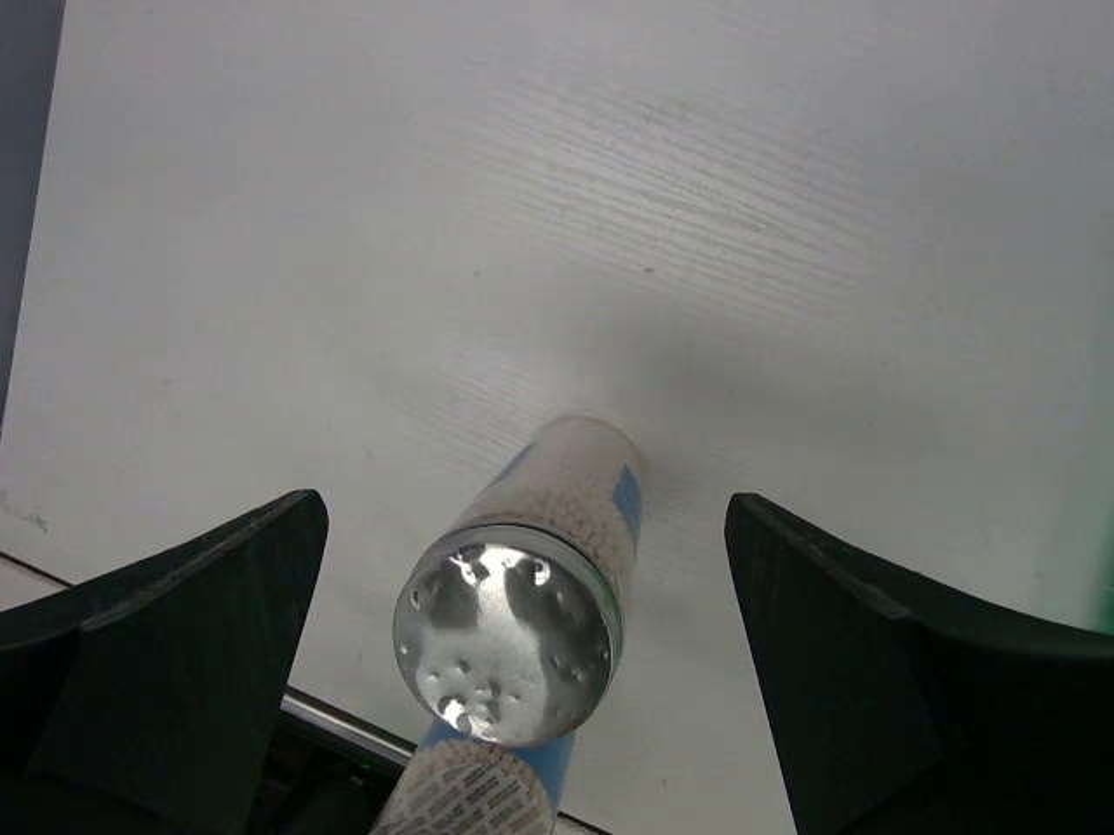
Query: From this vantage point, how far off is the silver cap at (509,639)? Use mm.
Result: ~161 mm
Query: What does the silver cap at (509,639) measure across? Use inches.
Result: ~2.1 in
